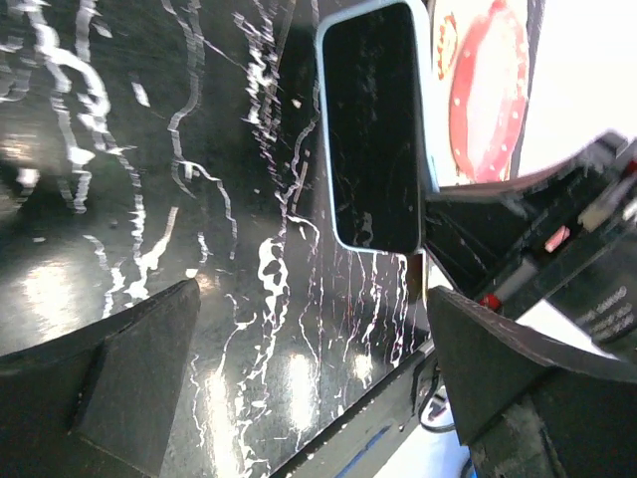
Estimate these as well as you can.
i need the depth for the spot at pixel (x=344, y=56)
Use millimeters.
About 220 millimeters from the camera.
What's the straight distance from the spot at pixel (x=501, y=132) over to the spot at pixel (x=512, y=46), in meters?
About 0.10 meters apart.
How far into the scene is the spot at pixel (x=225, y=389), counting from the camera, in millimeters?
Looks like 258 millimeters.
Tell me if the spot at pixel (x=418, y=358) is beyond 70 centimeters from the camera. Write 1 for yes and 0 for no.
0
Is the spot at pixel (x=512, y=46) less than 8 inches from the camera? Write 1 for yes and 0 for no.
0
